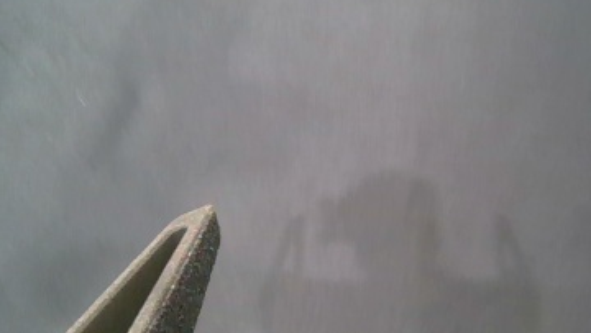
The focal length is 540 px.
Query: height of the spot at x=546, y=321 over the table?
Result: 0.0 centimeters
